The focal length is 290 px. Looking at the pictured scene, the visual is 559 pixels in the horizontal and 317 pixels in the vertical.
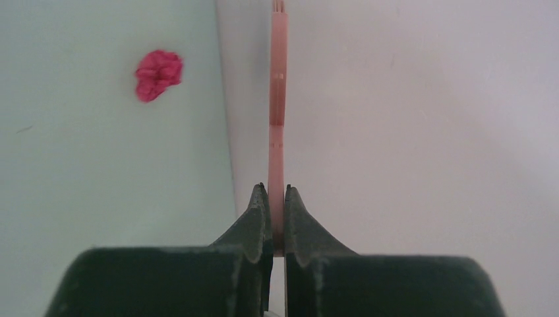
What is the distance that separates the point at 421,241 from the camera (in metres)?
0.36

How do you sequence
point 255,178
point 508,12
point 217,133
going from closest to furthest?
point 508,12
point 217,133
point 255,178

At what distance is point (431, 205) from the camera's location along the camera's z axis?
33.6 cm

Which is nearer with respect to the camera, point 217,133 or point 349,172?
point 349,172

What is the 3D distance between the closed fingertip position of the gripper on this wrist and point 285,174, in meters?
0.28

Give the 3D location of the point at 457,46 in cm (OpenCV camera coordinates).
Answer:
(16.3, -10.4, 26.2)

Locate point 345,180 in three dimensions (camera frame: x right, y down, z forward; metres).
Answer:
(0.085, 0.029, 0.380)

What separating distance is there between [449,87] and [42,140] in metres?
0.37

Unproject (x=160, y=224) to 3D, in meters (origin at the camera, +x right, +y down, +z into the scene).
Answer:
(-0.156, 0.084, 0.363)

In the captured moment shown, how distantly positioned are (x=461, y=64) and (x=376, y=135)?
110mm

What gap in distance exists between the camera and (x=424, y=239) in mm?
359

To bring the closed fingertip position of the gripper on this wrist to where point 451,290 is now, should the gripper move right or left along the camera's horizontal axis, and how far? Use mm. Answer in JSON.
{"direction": "right", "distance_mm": 21}

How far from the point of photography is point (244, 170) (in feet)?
1.53

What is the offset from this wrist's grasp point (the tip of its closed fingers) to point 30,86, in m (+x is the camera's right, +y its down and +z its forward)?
(-0.193, -0.072, 0.068)

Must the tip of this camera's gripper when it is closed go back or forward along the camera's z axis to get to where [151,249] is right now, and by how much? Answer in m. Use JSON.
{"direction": "back", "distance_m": 0.115}

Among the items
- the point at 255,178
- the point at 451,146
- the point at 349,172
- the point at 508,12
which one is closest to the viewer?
the point at 508,12

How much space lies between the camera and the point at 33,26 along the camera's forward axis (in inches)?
8.29

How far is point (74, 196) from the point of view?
26.4 cm

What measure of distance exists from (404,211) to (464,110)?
13.9 centimetres

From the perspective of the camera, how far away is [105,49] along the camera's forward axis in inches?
10.16

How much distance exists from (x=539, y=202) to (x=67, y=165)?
0.45 metres

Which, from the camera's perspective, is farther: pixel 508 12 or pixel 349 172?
pixel 349 172

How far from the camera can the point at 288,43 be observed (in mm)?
341

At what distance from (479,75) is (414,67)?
0.06 m

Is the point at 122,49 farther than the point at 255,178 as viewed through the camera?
No

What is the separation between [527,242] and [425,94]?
19.3 cm

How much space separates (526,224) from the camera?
29.4cm
